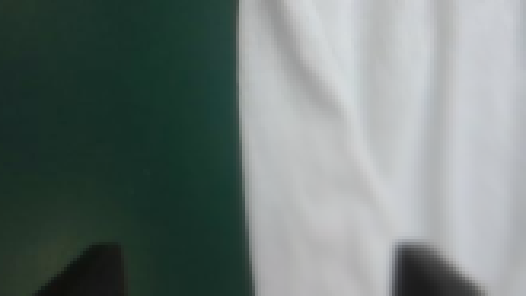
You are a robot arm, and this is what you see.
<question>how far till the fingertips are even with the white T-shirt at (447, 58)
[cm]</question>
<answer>Around 20.8 cm</answer>
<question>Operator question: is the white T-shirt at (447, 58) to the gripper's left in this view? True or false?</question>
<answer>False</answer>
